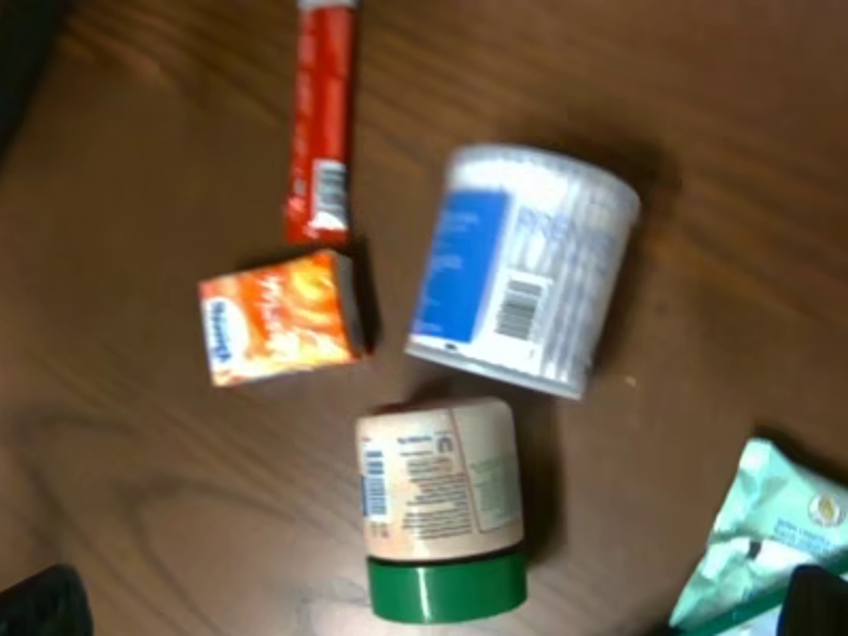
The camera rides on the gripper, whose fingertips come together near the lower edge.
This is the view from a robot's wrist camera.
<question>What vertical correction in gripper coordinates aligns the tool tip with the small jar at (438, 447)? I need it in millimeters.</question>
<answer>Down: 61 mm.</answer>
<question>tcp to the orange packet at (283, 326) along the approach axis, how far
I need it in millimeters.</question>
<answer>Approx. 231 mm.</answer>
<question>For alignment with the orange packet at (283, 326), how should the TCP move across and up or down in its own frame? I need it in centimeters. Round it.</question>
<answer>Left: 7 cm, down: 4 cm.</answer>
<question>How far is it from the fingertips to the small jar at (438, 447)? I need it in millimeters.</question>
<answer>Approx. 168 mm.</answer>
